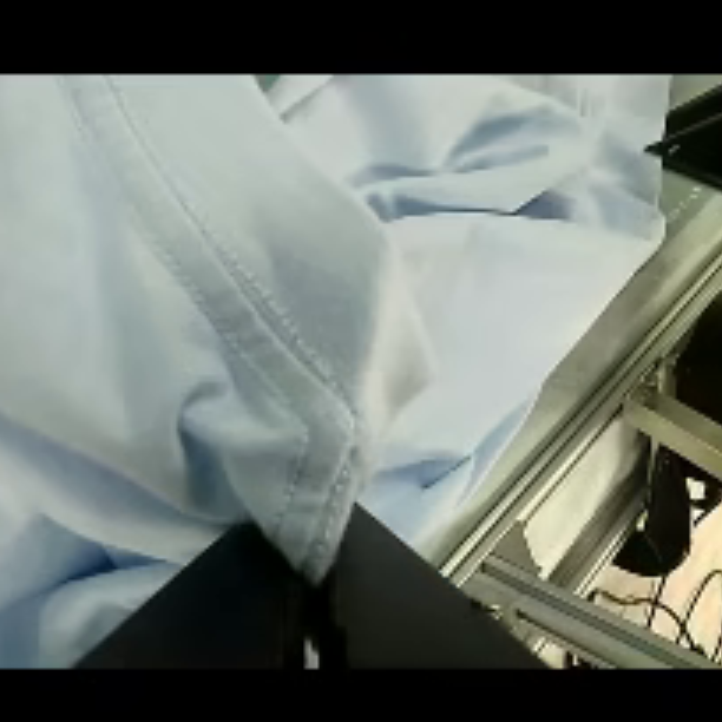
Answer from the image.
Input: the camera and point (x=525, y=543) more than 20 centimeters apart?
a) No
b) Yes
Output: b
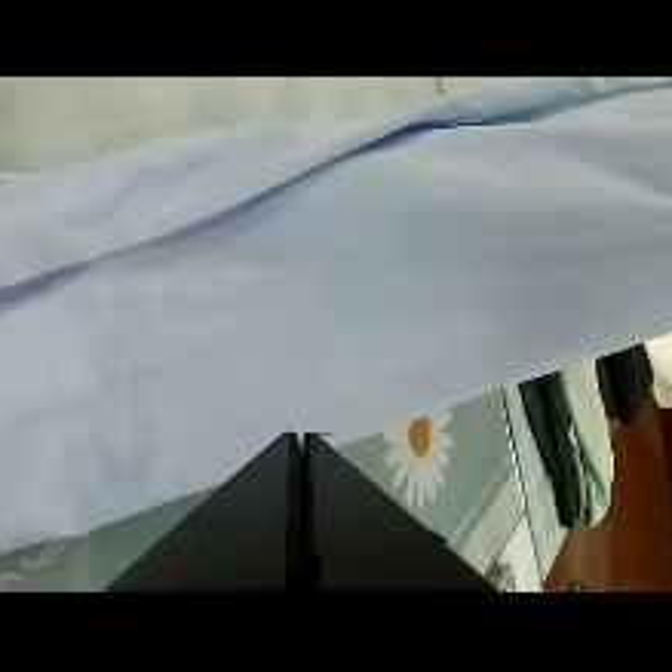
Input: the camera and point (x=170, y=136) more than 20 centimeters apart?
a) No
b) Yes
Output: b
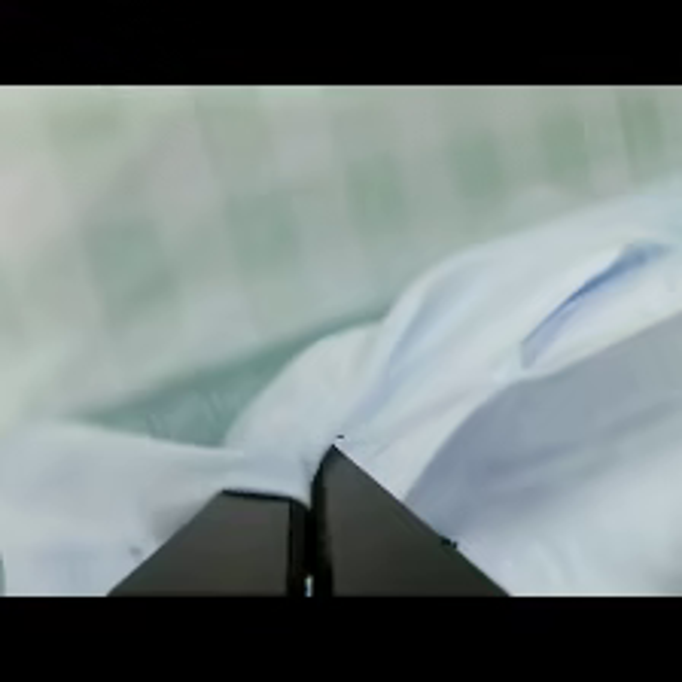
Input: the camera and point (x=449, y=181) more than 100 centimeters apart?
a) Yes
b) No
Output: b
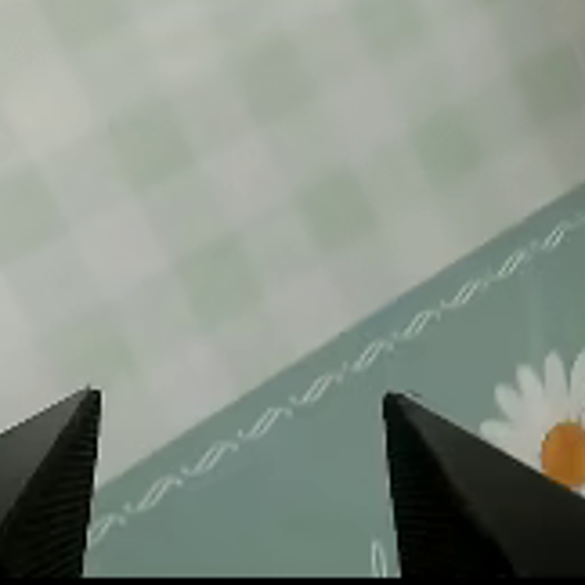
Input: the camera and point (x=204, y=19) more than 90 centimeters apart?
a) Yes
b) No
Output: b
